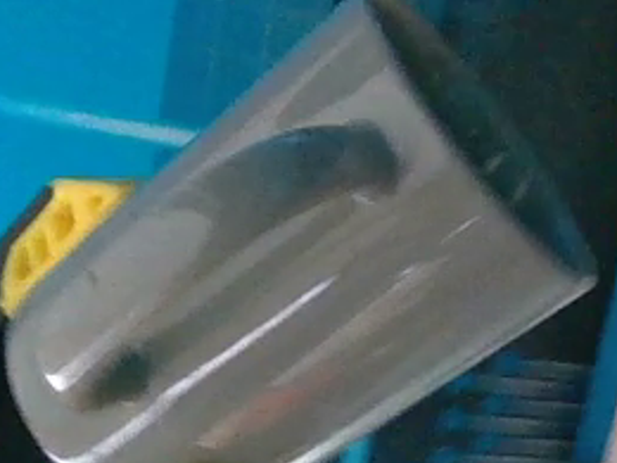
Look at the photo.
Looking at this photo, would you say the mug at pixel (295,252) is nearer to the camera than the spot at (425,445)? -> Yes.
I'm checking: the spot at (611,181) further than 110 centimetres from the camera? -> No.
